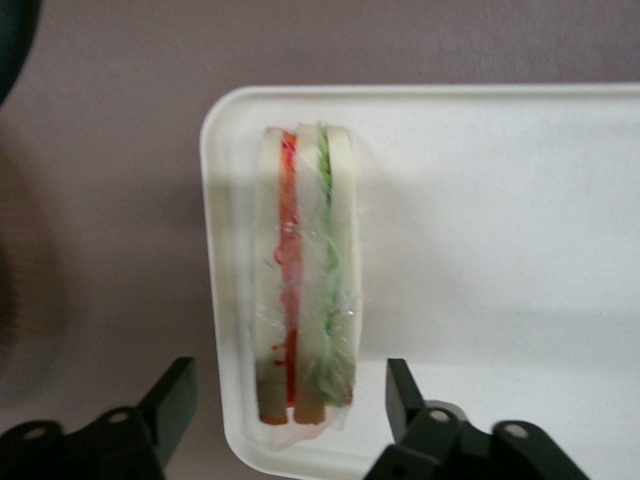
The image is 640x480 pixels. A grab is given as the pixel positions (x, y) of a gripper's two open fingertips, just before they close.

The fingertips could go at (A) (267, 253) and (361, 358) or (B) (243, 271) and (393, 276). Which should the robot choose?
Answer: B

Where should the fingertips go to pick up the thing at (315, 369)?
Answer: [[248, 281], [386, 279]]

